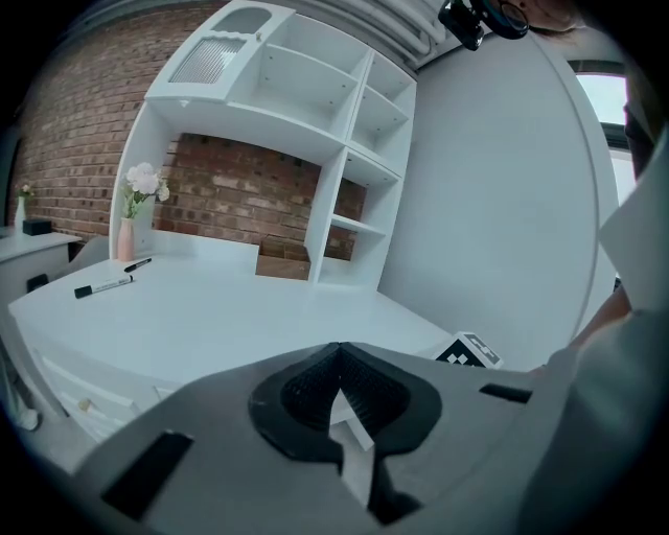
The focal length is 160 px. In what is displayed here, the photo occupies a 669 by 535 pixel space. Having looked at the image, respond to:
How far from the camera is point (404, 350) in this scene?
286 mm

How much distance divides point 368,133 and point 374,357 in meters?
1.030

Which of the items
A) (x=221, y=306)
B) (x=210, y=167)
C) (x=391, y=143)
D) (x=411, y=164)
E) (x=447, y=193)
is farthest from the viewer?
(x=411, y=164)

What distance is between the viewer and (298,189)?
733mm

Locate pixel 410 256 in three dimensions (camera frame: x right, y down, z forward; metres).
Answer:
(0.460, -0.055, 0.920)

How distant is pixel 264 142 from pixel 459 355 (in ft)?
2.750

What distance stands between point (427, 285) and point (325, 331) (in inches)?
28.54

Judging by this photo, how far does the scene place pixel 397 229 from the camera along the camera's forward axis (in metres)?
1.023

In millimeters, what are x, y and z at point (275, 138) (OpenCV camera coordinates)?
(-228, -482, 481)

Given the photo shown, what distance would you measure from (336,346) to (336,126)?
2.494ft

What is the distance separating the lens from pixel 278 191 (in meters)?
0.696

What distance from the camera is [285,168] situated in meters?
0.680

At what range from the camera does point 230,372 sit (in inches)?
2.37

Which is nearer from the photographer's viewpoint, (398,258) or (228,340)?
(228,340)

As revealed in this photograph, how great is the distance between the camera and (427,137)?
2.702 feet

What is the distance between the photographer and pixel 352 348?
0.316 ft

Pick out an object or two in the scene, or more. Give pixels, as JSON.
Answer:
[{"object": "side drawers", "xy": [73, 392]}]
